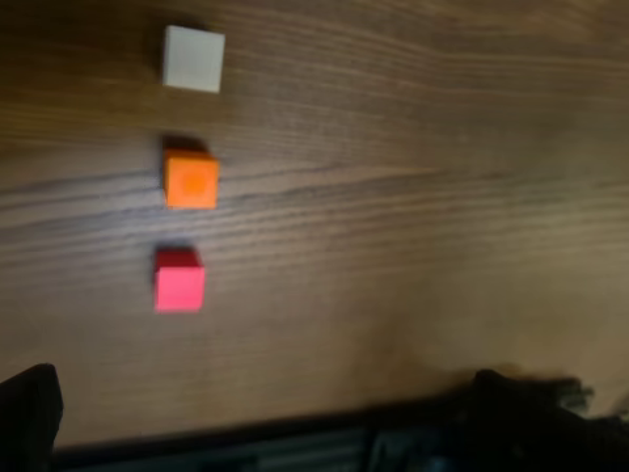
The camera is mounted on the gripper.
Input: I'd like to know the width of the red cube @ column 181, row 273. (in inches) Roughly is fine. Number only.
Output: 1
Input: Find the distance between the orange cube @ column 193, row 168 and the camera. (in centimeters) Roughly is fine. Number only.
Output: 21
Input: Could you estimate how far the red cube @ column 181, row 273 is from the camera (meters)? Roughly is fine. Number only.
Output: 0.23
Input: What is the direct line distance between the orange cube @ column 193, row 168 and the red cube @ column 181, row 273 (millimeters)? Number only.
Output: 59
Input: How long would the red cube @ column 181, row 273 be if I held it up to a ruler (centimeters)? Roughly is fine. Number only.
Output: 4
